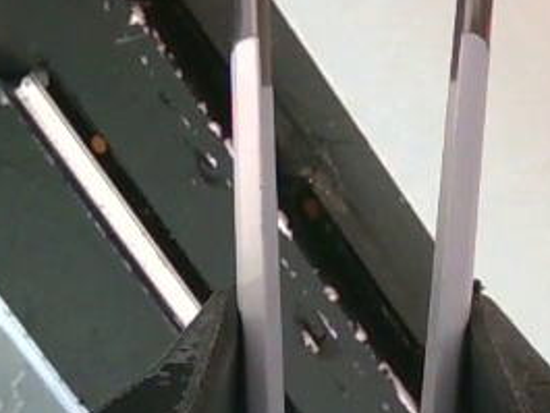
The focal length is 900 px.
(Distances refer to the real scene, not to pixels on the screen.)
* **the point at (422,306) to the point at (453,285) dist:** 18.4 centimetres.
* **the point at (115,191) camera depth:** 32.4 centimetres.
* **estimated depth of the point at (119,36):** 30.3 centimetres.
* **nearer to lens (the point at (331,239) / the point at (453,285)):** The point at (453,285).
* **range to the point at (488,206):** 28.2 centimetres.
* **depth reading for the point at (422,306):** 30.7 centimetres.
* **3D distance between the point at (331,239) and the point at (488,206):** 5.8 centimetres.
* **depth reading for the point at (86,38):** 30.8 centimetres.
